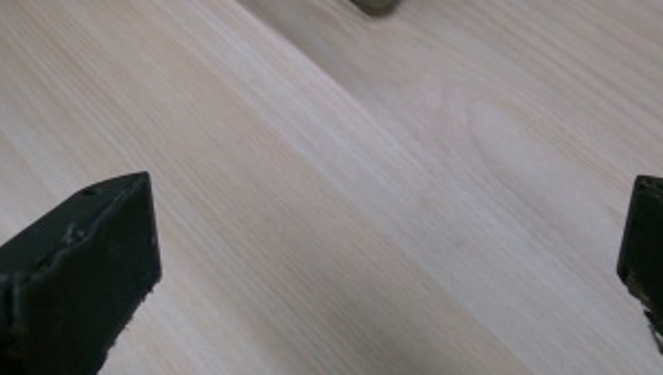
the point at [400, 82] vs the point at [554, 264] nearer	The point at [554, 264].
the point at [611, 327] to the point at [260, 332] straight line	5.0 inches.
3D distance between the point at [159, 176] and the point at [554, 264]	6.2 inches.
the point at [611, 327] camera range	6.7 inches.
camera depth of the point at [541, 264]	7.0 inches.
